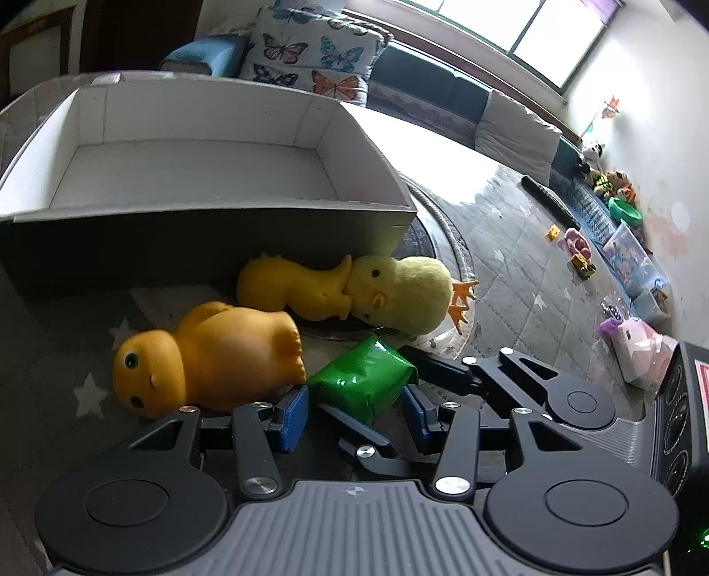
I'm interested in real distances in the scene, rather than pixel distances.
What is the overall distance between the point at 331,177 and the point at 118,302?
0.23 m

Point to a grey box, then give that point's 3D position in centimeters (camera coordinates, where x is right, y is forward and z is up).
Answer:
(213, 239), at (-7.8, 16.4, 3.9)

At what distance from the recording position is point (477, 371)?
0.18 m

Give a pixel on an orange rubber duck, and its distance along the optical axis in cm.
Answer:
(208, 355), 12.8 cm

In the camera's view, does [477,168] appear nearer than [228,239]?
No

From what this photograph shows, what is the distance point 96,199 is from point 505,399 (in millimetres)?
317

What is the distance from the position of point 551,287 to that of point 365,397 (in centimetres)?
33.2

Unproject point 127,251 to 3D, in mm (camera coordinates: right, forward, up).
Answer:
(-124, 144, 32)

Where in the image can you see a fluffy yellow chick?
(403,295)

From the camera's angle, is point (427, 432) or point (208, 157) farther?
point (208, 157)

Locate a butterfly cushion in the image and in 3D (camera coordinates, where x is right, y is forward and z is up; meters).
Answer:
(310,62), at (-0.210, 1.154, 1.111)

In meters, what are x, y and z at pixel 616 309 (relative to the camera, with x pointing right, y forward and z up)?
(0.413, 0.407, 0.002)

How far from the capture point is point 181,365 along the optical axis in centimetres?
12.5

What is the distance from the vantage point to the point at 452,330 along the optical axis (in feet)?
0.85

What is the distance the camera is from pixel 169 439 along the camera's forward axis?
78mm

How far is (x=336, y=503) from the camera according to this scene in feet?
0.18

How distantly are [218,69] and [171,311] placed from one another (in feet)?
3.97

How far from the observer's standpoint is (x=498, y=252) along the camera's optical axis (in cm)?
36.3

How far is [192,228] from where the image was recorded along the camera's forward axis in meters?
0.15

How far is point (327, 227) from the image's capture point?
190 millimetres

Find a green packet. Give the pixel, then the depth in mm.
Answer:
(364, 383), 167 mm

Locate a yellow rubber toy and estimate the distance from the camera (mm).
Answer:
(293, 288), 188 mm

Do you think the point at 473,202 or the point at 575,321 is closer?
the point at 575,321
